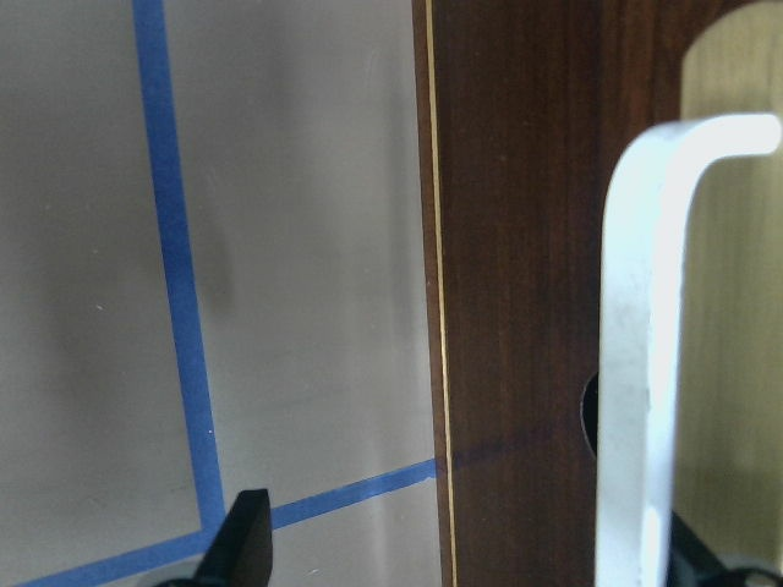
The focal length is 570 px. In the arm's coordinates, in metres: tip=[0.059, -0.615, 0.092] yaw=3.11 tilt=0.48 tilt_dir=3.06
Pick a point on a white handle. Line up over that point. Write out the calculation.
White handle: pixel (658, 170)
Spot straight below the gripper: (322, 404)
Offset right in the picture ≈ 0.016 m
Offset up in the picture ≈ 0.087 m
Picture right, in the arm's axes = (cos(yaw), sin(yaw)) = (cos(3.11), sin(3.11)) = (-1.000, 0.032)
Picture up, in the arm's axes = (-sin(yaw), cos(yaw)) = (-0.032, -1.000)
Move = offset right * picture right + offset up * picture up = 0.016 * (-1.000, 0.032) + 0.087 * (-0.032, -1.000) = (-0.019, -0.086) m
Target = tip + move = (0.059, -0.615) + (-0.019, -0.086) = (0.040, -0.701) m
Distance to move = sqrt((-0.019)^2 + (-0.086)^2) = 0.088 m
Lined up before moving (within 0.02 m)? 0.088 >= 0.02, so no
